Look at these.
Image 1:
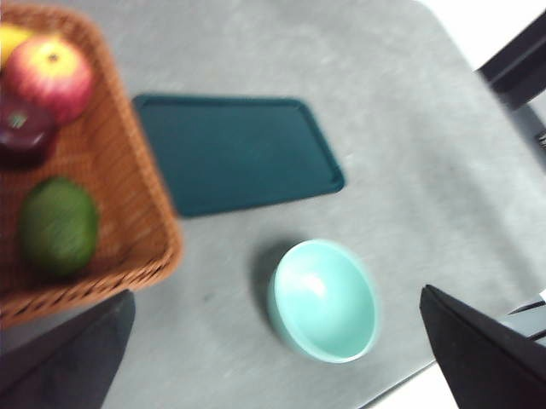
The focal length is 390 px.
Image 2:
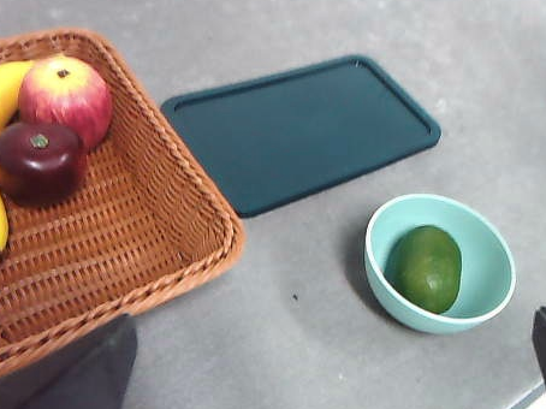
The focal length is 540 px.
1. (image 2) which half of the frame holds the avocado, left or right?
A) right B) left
A
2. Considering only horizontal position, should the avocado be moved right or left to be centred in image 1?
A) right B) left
A
